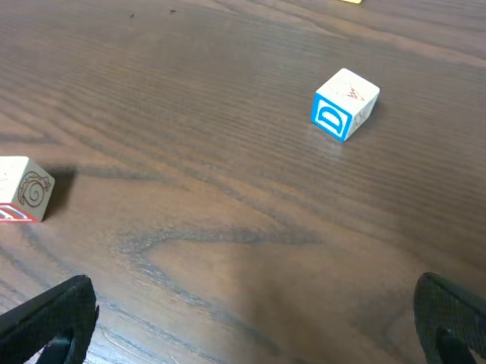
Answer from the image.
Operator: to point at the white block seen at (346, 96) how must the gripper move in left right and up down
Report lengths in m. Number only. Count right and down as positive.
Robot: [+0.060, -0.033]
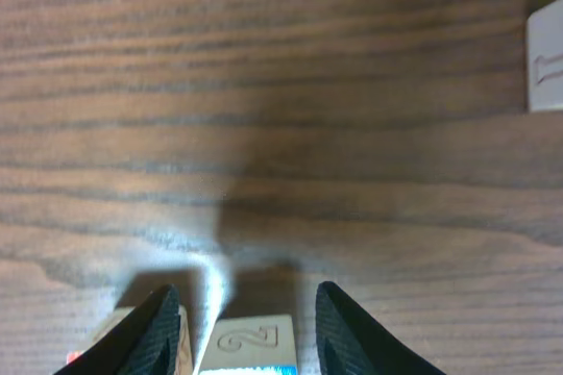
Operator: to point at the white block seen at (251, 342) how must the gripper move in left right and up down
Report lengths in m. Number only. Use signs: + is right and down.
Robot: [+0.003, +0.020]
